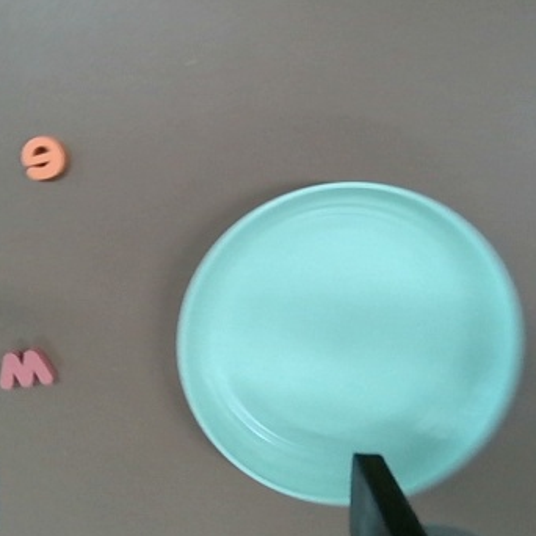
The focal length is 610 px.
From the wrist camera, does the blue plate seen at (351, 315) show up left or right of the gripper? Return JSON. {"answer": "right"}
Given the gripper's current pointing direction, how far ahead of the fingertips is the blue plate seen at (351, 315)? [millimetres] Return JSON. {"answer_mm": 209}
